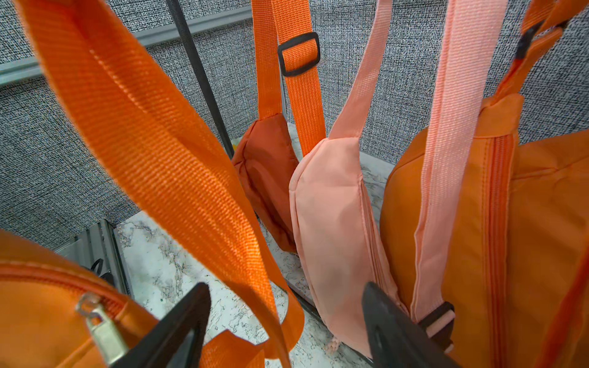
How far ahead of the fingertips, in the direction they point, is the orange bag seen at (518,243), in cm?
approx. 8.9 cm
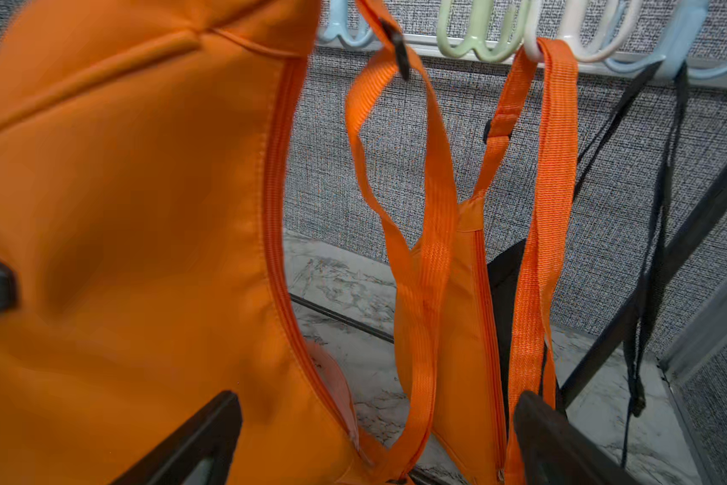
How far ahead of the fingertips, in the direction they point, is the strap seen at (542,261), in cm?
approx. 12.9 cm
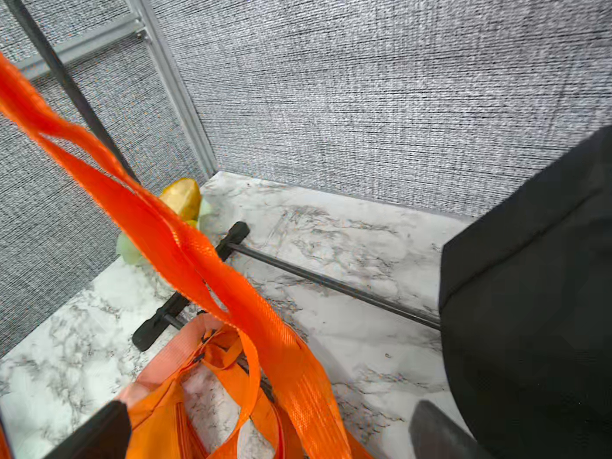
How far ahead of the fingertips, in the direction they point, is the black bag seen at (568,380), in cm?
approx. 7.0 cm
